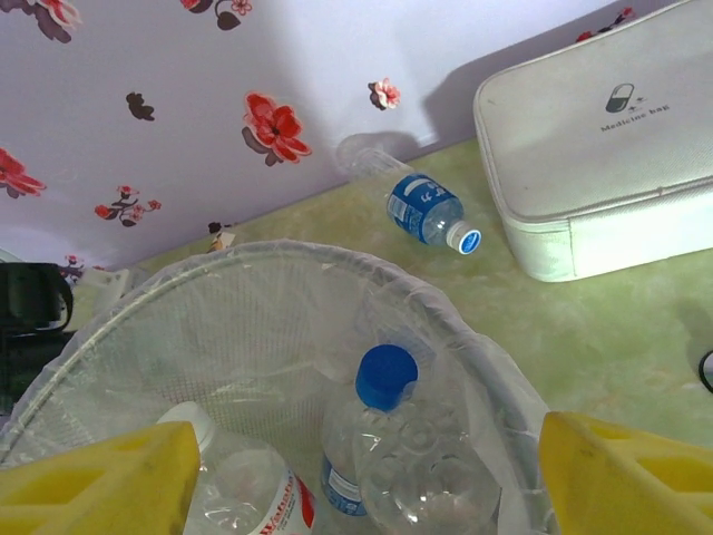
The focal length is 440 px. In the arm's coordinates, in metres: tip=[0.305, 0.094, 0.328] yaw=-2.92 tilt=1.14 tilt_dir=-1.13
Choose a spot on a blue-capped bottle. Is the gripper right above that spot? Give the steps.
Blue-capped bottle: pixel (421, 206)
Going straight down, the gripper lands at: (483, 507)
Offset right in the picture ≈ -0.044 m
Offset up in the picture ≈ 0.312 m
Picture right, in the arm's axes = (cos(yaw), sin(yaw)) = (cos(-2.92), sin(-2.92)) = (-0.976, -0.220)
Picture up, in the arm's axes = (-sin(yaw), cos(yaw)) = (0.220, -0.976)
Move = offset right × picture right + offset up × picture up = -0.044 × (-0.976, -0.220) + 0.312 × (0.220, -0.976) = (0.112, -0.295) m
Target = tip + move = (0.305, 0.094) + (0.112, -0.295) = (0.417, -0.201) m
Length of the move = √(0.112² + (-0.295)²) = 0.316 m
Lined up (within 0.02 m)? 0.316 ≥ 0.02, so no
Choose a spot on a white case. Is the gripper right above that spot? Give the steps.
White case: pixel (595, 130)
Going straight down, the gripper lands at: (483, 507)
Offset right in the picture ≈ 0.131 m
Offset up in the picture ≈ 0.303 m
Picture right, in the arm's axes = (cos(yaw), sin(yaw)) = (cos(-2.92), sin(-2.92)) = (-0.976, -0.220)
Picture up, in the arm's axes = (-sin(yaw), cos(yaw)) = (0.220, -0.976)
Move = offset right × picture right + offset up × picture up = 0.131 × (-0.976, -0.220) + 0.303 × (0.220, -0.976) = (-0.061, -0.325) m
Target = tip + move = (0.305, 0.094) + (-0.061, -0.325) = (0.244, -0.231) m
Length of the move = √((-0.061)² + (-0.325)²) = 0.331 m
Lined up (within 0.02 m)? 0.331 ≥ 0.02, so no
